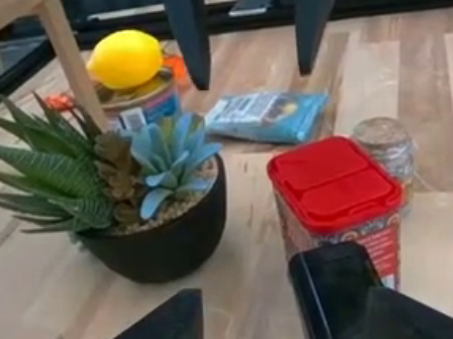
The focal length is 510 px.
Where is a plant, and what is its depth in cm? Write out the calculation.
Location: (170, 151)
Edges: (151, 125), (185, 191)
Size in the image = √((185 - 151)² + (191 - 125)²) = 74 px
Physical size ≈ 4.0 cm
Distance = focal length · physical size / size in the image = 510 · 4.0 / 74 = 27.6 cm
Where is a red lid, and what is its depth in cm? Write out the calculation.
Location: (336, 186)
Edges: (286, 200), (380, 167)
Size in the image = √((380 - 286)² + (200 - 167)²) = 100 px
Physical size ≈ 4.8 cm
Distance = focal length · physical size / size in the image = 510 · 4.8 / 100 = 24.5 cm
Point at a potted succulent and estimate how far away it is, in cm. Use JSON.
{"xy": [124, 189], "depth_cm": 27.1}
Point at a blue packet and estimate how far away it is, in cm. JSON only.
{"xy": [262, 118], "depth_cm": 43.9}
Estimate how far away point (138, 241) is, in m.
0.29
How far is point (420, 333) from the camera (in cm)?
8.1
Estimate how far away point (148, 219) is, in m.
0.29
